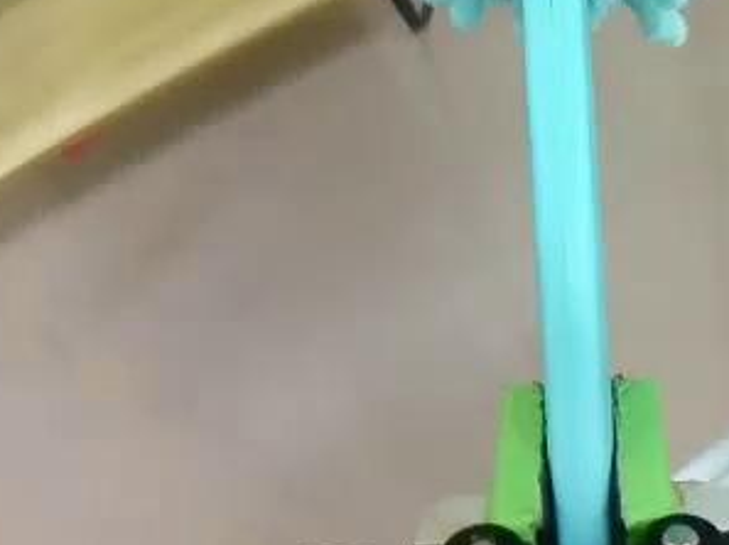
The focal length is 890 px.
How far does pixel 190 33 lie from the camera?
0.500 m

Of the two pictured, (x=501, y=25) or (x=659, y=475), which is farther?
(x=501, y=25)

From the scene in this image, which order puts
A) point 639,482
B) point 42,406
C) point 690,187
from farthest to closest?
point 690,187, point 42,406, point 639,482

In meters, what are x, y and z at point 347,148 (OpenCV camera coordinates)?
(-0.014, -0.092, 0.664)

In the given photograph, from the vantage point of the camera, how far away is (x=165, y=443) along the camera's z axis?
0.635 meters

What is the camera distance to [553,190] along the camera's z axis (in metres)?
0.121

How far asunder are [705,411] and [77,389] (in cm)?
47.8

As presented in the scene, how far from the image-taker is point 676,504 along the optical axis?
11.1cm

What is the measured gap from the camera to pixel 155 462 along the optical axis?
2.078 feet

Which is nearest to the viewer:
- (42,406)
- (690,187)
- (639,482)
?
(639,482)

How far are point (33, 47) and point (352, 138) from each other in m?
0.257

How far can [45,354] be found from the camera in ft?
2.088

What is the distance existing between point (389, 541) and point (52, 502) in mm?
250

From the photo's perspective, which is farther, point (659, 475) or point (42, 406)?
point (42, 406)

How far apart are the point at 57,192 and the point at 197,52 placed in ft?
0.698

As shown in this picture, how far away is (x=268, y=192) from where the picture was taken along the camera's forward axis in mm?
658

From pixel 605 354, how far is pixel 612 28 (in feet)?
2.046

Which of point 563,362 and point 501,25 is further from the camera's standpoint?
point 501,25

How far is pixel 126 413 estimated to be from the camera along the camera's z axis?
0.636 meters

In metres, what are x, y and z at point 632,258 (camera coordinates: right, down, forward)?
(0.206, -0.009, 0.668)

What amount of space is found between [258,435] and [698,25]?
485 mm

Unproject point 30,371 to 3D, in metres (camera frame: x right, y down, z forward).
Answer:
(-0.250, 0.077, 0.634)

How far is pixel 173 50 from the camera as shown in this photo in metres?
0.499
